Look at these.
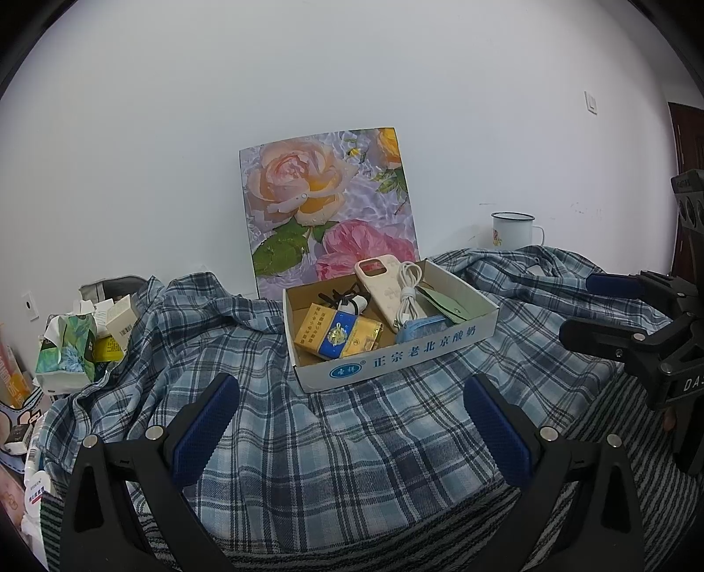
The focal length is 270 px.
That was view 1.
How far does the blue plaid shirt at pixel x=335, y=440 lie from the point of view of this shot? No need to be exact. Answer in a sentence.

The depth of the blue plaid shirt at pixel x=335, y=440 is 195 millimetres.

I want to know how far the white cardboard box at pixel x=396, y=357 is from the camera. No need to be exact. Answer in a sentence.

The camera is separated from the white cardboard box at pixel x=396, y=357 by 265 millimetres.

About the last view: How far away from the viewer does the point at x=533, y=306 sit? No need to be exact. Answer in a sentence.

Along the camera's viewing axis, the point at x=533, y=306 is 316 millimetres out.

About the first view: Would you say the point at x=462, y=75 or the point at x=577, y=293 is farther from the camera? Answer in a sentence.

Given the point at x=462, y=75 and the point at x=577, y=293, the farther one from the lens is the point at x=462, y=75.

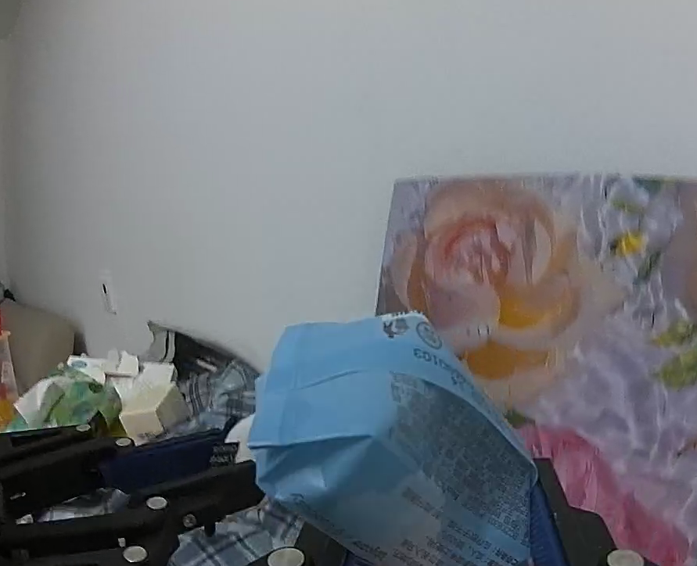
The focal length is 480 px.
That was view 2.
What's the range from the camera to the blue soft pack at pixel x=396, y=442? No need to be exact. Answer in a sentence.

The blue soft pack at pixel x=396, y=442 has a depth from the camera of 66 millimetres.

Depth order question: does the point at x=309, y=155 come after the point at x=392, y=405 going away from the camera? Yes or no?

Yes

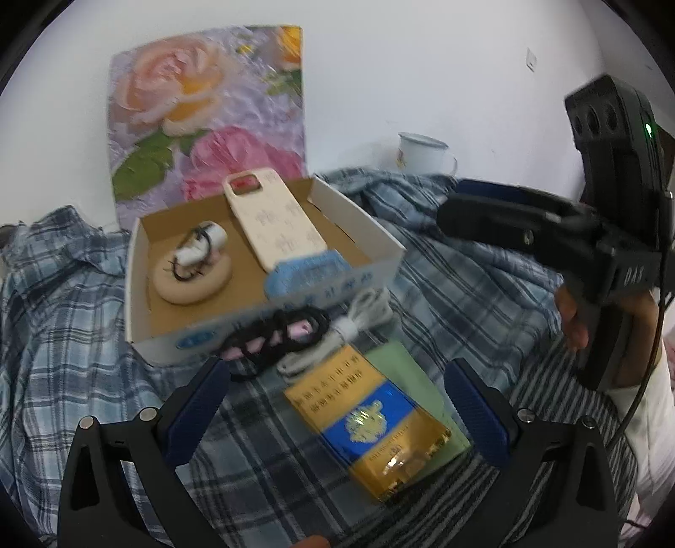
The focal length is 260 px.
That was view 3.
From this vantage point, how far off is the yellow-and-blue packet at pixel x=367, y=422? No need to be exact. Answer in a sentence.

From the lens, the yellow-and-blue packet at pixel x=367, y=422 is about 125 millimetres away.

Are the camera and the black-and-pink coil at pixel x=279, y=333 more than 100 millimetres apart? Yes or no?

Yes

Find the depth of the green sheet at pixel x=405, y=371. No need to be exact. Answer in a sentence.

The range from the camera to the green sheet at pixel x=405, y=371 is 163 millimetres.

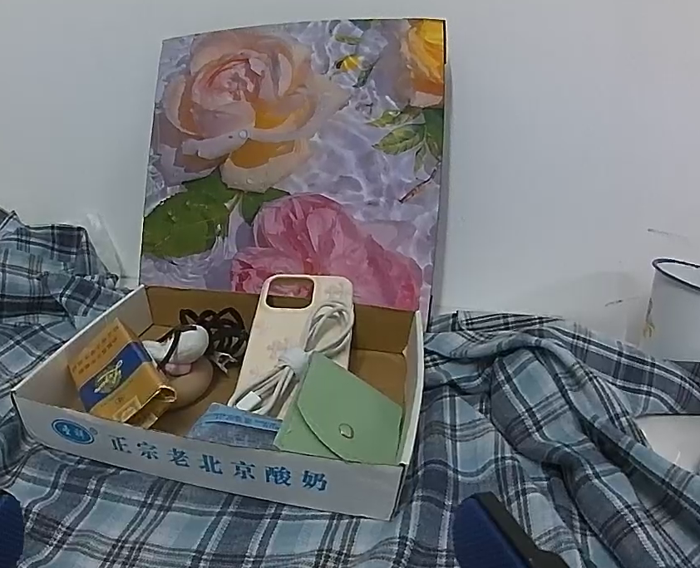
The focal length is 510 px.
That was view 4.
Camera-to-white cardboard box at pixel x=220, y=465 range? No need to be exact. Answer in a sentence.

The range from the camera to the white cardboard box at pixel x=220, y=465 is 247 millimetres.

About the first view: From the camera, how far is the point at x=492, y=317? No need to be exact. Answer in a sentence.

From where the picture was taken, the point at x=492, y=317 is about 287 millimetres away.

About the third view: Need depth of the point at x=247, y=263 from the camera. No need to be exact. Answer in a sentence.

From where the picture was taken, the point at x=247, y=263 is about 253 millimetres away.

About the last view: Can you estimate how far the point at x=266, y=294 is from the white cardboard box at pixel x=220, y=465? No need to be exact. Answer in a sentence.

The real-world distance between the white cardboard box at pixel x=220, y=465 and the point at x=266, y=294 is approximately 171 millimetres.

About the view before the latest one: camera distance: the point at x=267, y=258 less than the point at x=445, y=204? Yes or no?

No

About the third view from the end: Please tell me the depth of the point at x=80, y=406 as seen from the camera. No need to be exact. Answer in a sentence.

The camera sees the point at x=80, y=406 at a depth of 485 millimetres.

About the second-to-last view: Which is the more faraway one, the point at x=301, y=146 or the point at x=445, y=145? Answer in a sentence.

Between the point at x=301, y=146 and the point at x=445, y=145, the greater distance from the camera belongs to the point at x=445, y=145.

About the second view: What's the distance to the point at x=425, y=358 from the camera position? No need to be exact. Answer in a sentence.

The distance from the camera to the point at x=425, y=358 comes out to 79 millimetres.

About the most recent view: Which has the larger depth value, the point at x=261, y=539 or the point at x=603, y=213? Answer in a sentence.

Seen from the camera, of the point at x=261, y=539 and the point at x=603, y=213 the further one is the point at x=603, y=213.

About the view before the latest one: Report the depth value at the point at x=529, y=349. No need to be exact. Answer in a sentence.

The z-distance from the camera to the point at x=529, y=349 is 186 millimetres.

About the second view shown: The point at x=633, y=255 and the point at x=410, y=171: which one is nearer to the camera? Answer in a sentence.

The point at x=633, y=255 and the point at x=410, y=171 differ in depth, and the closer of them is the point at x=633, y=255.

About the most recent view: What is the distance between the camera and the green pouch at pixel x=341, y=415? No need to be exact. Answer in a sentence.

Looking through the camera, the green pouch at pixel x=341, y=415 is about 286 millimetres away.

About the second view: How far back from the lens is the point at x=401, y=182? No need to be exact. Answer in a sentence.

The distance from the camera to the point at x=401, y=182 comes out to 421 millimetres.

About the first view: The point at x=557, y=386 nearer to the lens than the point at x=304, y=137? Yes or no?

Yes

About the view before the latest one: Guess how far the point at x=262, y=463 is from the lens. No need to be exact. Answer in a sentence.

The point at x=262, y=463 appears at a camera distance of 125 millimetres.

